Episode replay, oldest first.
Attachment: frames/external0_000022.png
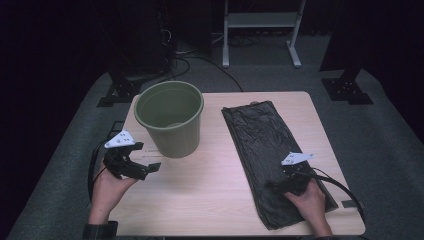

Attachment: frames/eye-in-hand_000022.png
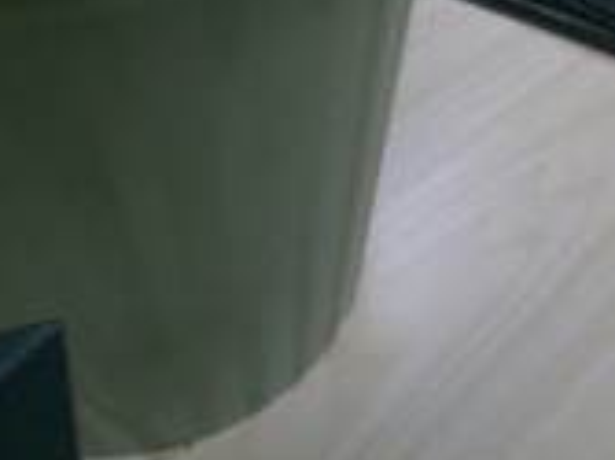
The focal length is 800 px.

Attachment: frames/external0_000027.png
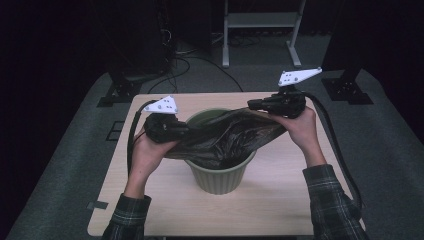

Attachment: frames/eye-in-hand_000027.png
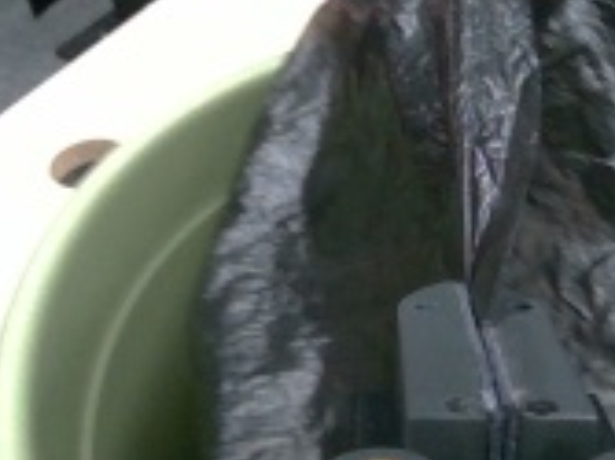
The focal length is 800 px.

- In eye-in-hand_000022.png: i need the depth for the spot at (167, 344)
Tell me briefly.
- I'd estimate 202 mm.
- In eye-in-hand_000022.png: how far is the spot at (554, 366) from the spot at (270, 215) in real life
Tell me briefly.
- Close to 130 mm.
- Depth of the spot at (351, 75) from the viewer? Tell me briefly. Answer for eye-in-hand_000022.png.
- 176 mm from the camera.
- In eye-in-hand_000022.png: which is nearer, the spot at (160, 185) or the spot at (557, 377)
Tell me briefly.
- The spot at (160, 185), I think.
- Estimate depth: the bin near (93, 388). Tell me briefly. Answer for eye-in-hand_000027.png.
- The camera is 183 mm from the bin near (93, 388).
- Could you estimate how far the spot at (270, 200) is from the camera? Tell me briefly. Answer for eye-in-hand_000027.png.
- It's roughly 183 mm from the lens.
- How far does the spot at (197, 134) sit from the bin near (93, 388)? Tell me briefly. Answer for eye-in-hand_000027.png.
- Close to 71 mm.
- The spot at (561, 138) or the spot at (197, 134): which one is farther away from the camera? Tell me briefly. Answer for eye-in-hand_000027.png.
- My answer is the spot at (197, 134).
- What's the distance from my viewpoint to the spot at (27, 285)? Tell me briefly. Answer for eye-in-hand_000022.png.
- 170 mm from the camera.
